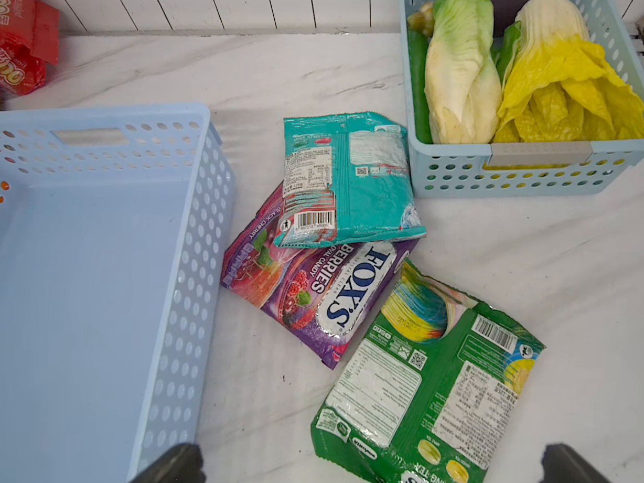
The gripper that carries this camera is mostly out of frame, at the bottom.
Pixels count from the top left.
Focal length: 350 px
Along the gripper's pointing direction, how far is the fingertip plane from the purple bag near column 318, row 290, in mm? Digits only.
203

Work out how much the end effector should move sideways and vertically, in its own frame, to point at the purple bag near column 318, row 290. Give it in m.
left 0.048; down 0.070

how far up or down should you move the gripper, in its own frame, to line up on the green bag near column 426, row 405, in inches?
down 5.0

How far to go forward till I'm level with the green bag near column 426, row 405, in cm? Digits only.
13.7

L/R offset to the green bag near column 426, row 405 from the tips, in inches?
right 1.6

